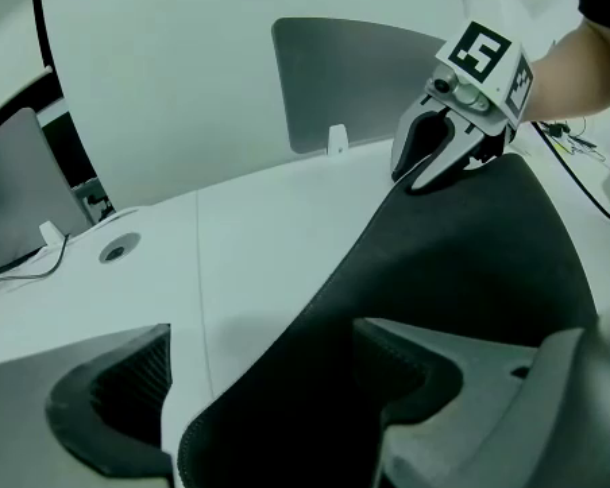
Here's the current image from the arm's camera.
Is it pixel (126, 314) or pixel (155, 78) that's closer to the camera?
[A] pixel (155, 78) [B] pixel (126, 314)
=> B
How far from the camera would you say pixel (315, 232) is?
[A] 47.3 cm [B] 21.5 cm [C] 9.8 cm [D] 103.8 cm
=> B
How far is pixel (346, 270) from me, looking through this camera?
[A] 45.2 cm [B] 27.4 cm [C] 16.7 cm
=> C
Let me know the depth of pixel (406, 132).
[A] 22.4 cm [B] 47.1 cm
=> A
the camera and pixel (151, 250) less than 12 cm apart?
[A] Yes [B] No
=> B
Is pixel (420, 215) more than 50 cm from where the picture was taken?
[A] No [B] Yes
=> A
